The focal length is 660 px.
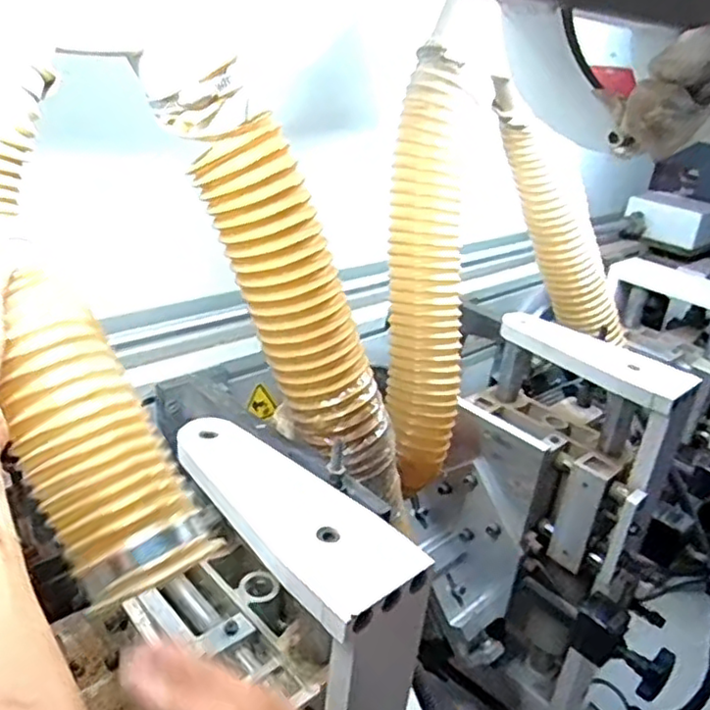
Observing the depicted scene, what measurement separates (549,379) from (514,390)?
11.2cm

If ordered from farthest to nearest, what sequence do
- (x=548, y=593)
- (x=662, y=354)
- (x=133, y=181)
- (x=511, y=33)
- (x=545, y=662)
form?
(x=662, y=354), (x=545, y=662), (x=548, y=593), (x=133, y=181), (x=511, y=33)

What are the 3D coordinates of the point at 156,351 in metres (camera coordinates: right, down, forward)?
(-0.228, -0.004, 0.753)

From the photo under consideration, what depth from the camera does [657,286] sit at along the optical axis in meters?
1.199

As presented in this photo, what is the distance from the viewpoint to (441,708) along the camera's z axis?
1.025 metres

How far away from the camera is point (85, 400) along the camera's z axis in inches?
15.78

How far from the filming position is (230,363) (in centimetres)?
73.9

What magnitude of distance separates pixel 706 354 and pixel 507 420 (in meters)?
0.550

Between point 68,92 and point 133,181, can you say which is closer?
point 68,92

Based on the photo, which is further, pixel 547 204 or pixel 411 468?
pixel 547 204

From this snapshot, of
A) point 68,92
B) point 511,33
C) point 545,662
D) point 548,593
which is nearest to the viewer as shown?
point 511,33

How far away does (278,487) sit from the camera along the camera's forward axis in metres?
0.486

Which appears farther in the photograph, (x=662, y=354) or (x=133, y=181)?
(x=662, y=354)

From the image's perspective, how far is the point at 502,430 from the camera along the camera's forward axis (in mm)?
801

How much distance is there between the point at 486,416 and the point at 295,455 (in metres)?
0.314

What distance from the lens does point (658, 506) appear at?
0.851 meters

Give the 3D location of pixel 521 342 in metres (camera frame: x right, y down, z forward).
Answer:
(0.208, -0.015, 0.822)

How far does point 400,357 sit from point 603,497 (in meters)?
0.287

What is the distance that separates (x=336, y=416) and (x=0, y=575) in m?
0.335

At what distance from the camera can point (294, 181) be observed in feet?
1.747

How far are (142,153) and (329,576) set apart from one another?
0.520m

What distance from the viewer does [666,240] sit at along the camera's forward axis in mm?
1493

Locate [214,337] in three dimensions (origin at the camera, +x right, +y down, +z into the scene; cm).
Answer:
(-16.5, -2.0, 76.7)
